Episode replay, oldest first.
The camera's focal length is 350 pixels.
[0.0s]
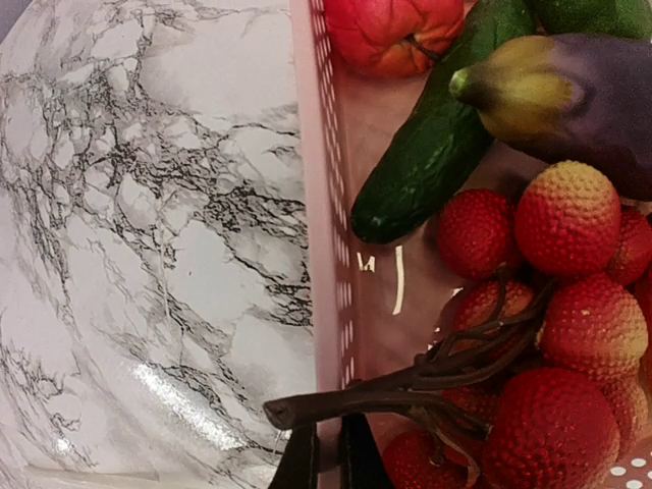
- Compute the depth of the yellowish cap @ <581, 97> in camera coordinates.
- 3.1 inches
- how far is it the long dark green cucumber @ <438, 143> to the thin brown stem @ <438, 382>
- 3.2 inches
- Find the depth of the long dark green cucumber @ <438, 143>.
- 4.6 inches
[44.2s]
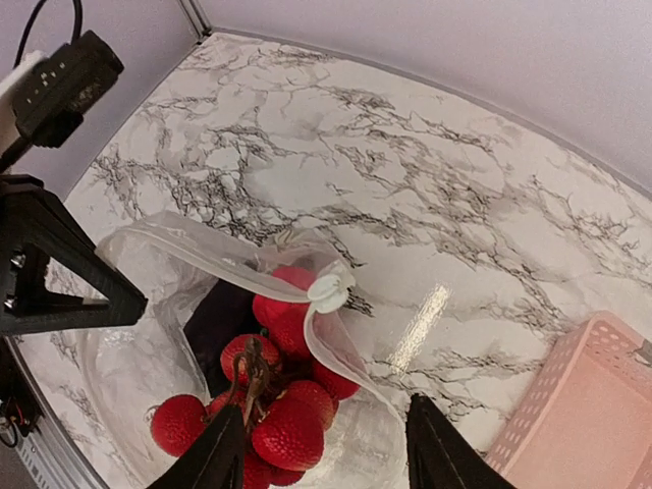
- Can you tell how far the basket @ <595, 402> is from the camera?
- 10.3 inches
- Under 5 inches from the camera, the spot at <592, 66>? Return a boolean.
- False
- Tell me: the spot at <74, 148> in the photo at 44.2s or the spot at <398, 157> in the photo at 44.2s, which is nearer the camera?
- The spot at <398, 157> in the photo at 44.2s
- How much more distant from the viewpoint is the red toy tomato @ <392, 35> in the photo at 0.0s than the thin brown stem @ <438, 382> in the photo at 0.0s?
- 1.1 inches
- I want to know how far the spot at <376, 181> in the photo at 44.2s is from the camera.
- 16.2 inches
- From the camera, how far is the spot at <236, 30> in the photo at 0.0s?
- 7.7 inches
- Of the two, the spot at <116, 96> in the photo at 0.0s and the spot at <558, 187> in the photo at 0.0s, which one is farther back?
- The spot at <116, 96> in the photo at 0.0s
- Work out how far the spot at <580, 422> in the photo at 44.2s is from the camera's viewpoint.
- 10.2 inches
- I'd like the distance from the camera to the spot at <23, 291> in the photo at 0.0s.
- 7.8 inches
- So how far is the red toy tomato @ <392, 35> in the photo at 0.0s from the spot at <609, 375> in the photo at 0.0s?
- 5.5 inches
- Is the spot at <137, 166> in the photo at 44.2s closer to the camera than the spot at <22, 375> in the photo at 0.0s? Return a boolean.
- False
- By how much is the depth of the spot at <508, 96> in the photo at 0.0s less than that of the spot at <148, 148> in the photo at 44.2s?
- 16.9 inches
